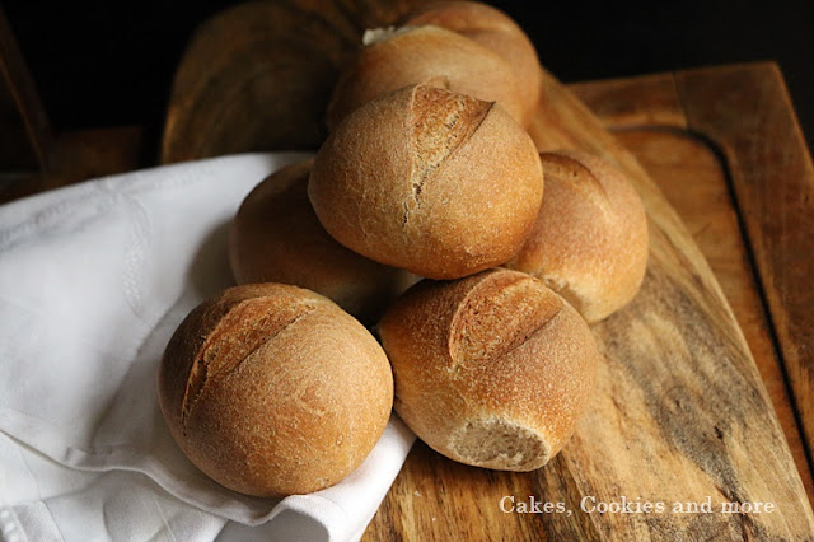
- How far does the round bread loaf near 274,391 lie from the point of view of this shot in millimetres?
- 517 mm
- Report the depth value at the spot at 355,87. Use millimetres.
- 629 mm
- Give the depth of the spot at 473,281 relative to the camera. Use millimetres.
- 560 mm
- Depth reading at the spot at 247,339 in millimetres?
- 531 mm
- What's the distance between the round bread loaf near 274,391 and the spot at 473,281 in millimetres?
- 97 mm
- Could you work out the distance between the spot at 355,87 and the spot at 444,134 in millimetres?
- 93 mm
